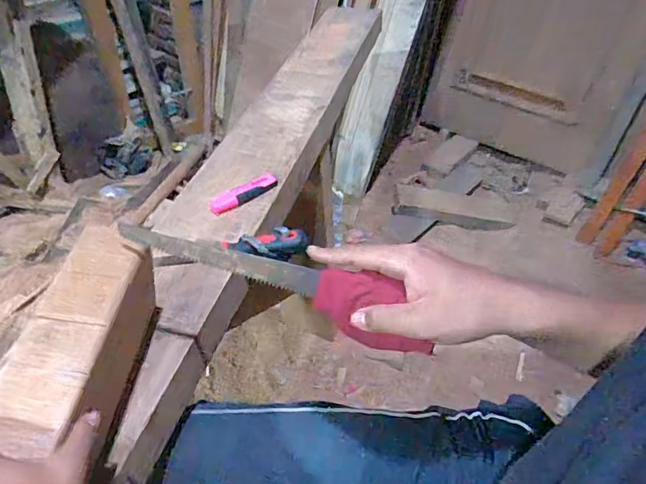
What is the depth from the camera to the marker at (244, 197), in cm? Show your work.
Opposite edges: (209, 209), (277, 179)
Physical size parallel to the image plane ≈ 10.6 cm
Size in pixels = √((277 − 209)² + (209 − 179)²) = 74 px
Focal length ≈ 470 px
Depth = focal length × physical size / size in pixels = 470 × 10.6 / 74 = 67.3 cm
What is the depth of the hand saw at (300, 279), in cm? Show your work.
Opposite edges: (119, 224), (433, 343)
Physical size parallel to the image plane ≈ 28.6 cm
Size in pixels = √((433 − 119)² + (343 − 224)²) = 336 px
Depth = focal length × physical size / size in pixels = 470 × 28.6 / 336 = 40.0 cm
